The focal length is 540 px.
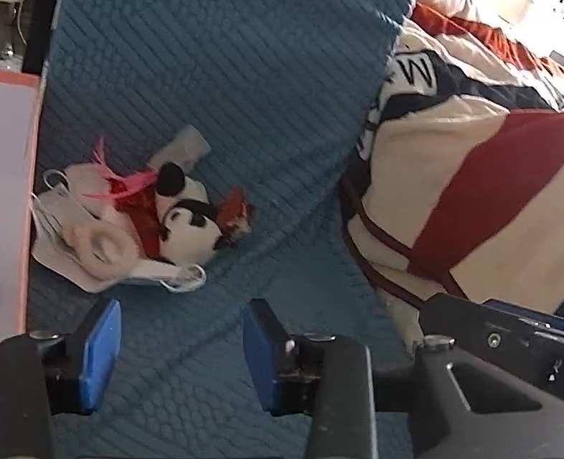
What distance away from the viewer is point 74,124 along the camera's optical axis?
489mm

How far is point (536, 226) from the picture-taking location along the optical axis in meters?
0.45

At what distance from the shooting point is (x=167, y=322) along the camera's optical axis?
1.487 ft

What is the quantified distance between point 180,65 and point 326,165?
21.0 cm

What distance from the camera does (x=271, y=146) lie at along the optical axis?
0.59 metres

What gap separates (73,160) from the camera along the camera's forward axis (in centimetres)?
51.1

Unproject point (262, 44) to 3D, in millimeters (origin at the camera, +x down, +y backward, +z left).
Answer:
(-180, -509, 15)

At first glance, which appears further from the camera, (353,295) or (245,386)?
(353,295)

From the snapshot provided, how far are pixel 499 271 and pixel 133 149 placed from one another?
37.0 cm

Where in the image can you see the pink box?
[20, 195]

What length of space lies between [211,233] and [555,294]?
313 millimetres

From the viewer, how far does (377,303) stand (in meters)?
0.57

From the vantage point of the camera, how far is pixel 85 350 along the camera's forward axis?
0.326 feet

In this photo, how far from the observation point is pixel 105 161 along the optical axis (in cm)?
52.6

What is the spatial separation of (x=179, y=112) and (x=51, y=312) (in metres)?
0.23

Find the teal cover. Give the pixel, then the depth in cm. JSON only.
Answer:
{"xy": [242, 23], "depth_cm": 49.0}

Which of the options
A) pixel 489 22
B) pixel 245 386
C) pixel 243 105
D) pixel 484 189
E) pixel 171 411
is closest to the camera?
pixel 171 411

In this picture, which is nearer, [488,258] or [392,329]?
[488,258]

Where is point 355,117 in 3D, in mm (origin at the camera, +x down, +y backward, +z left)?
(-125, -604, -85)
